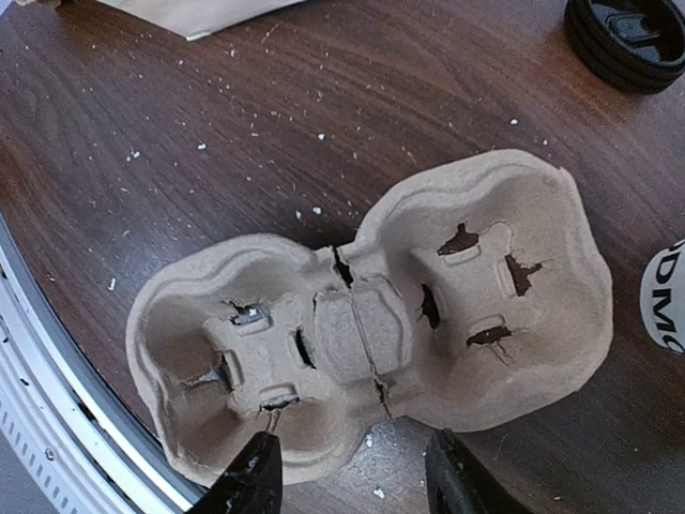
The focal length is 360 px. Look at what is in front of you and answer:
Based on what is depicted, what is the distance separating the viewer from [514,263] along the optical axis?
17.2 cm

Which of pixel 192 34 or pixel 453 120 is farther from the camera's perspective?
pixel 192 34

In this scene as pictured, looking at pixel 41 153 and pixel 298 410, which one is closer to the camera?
pixel 298 410

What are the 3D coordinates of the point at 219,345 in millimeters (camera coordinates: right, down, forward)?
(-68, 48, 181)

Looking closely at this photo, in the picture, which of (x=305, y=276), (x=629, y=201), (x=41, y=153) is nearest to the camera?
(x=305, y=276)

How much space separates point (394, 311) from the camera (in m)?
0.134

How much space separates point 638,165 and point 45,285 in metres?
0.408

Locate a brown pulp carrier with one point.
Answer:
(375,321)

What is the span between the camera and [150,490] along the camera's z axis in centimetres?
17.4

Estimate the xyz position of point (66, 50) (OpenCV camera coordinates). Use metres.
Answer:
(-0.262, -0.190, 0.230)

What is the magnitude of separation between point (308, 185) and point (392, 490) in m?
0.169

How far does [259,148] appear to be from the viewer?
19.4 centimetres

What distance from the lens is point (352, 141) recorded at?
0.620 ft

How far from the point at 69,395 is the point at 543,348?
28.9 cm

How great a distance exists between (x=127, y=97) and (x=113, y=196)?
7.5 cm

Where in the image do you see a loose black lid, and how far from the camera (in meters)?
(625, 36), 0.148 meters

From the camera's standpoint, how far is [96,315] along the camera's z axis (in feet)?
0.628

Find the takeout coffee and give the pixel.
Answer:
(666, 280)

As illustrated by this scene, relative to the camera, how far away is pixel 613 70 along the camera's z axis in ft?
0.539

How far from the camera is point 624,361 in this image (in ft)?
0.522
